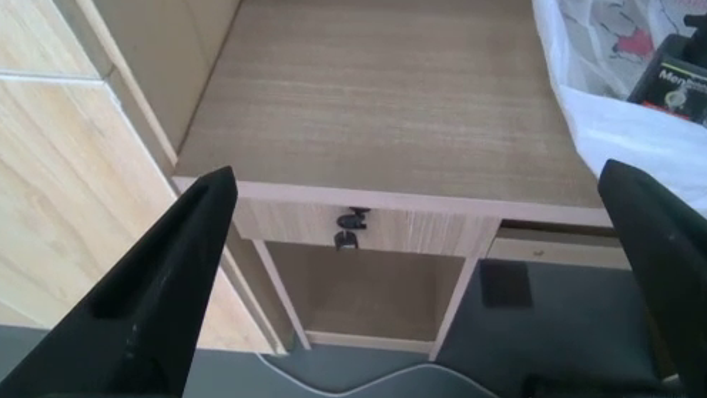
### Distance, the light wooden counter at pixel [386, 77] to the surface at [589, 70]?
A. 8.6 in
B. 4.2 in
A

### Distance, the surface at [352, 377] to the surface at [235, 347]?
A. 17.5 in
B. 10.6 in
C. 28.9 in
B

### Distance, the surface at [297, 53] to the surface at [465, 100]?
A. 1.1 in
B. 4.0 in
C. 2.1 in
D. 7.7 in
D

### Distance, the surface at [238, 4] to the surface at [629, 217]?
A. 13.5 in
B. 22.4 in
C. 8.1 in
B

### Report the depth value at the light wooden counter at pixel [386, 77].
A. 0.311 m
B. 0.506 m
B

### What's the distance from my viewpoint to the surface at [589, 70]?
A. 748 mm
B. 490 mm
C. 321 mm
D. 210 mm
B

